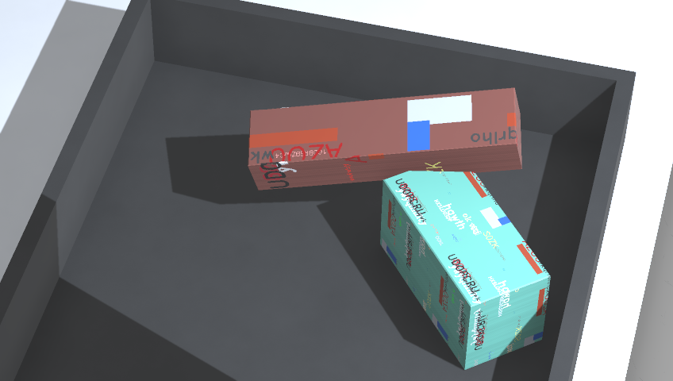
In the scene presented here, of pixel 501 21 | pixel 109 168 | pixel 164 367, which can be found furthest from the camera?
pixel 501 21

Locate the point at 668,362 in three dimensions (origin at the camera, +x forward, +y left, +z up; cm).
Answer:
(115.9, -18.0, -9.3)

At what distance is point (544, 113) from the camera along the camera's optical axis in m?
1.685

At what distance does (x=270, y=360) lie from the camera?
1.544 metres

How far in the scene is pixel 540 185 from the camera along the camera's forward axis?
1.664m

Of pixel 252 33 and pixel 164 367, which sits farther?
pixel 252 33

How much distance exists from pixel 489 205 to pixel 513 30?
28.1cm

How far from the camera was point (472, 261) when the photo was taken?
1514 millimetres

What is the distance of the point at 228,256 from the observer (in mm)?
1610

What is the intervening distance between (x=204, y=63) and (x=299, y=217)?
7.03 inches

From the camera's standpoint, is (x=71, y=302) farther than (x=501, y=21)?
No

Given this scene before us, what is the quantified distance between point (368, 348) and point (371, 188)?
157 mm

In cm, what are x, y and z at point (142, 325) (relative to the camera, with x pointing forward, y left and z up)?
(156.4, 14.2, -9.9)

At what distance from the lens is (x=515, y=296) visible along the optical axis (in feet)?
4.935

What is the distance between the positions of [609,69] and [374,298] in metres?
0.259

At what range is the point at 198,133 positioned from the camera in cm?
169.6

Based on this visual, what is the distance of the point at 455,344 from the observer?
1.541 m

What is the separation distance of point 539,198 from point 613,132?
0.286 ft

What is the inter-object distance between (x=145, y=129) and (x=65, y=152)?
0.128 m

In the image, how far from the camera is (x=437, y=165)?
61.62 inches

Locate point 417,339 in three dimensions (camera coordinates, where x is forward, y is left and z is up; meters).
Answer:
(1.560, -0.059, -0.108)

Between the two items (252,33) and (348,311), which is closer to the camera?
(348,311)

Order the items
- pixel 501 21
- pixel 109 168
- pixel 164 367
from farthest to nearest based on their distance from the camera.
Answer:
1. pixel 501 21
2. pixel 109 168
3. pixel 164 367
